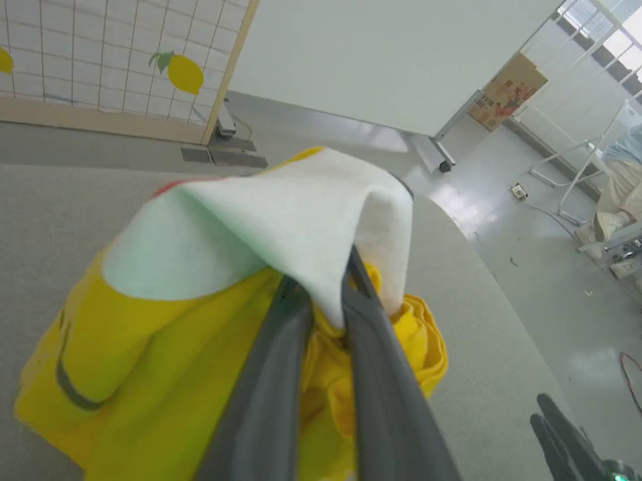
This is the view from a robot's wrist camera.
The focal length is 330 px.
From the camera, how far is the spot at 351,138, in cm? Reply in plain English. The distance from the camera to the spot at 351,138 is 138.0 cm.
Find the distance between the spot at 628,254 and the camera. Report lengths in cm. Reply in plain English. The camera is separated from the spot at 628,254 by 237.5 cm.
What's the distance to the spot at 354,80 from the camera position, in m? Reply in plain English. The depth of the spot at 354,80 is 1.171 m.
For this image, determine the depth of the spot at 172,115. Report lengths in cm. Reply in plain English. From where the picture was taken, the spot at 172,115 is about 78.1 cm away.
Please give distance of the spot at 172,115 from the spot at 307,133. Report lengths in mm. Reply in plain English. The segment joining the spot at 172,115 and the spot at 307,133 has a length of 546 mm.
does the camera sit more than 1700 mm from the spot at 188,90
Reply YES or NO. NO
